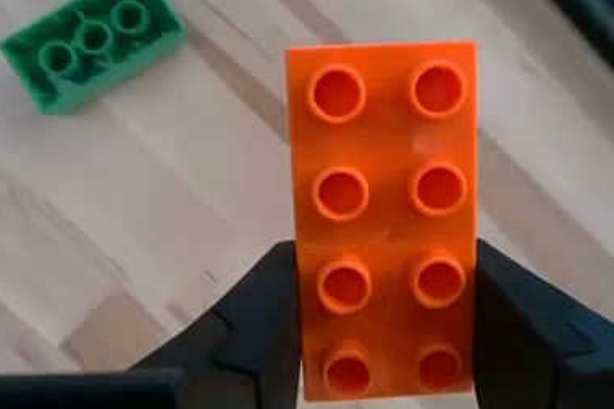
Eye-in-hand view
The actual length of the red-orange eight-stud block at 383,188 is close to 6.0 centimeters.
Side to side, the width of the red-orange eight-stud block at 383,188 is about 3.0 centimeters.
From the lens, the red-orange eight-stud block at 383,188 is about 8.6 centimeters away.
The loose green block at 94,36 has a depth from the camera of 20.9 centimeters.
